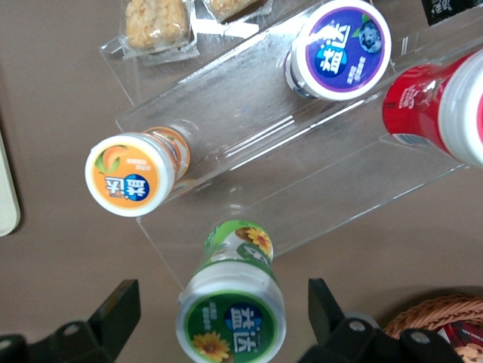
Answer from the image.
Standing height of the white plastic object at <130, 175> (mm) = 172
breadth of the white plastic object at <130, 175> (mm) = 53
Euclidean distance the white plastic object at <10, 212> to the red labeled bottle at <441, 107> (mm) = 470
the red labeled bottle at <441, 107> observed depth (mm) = 126
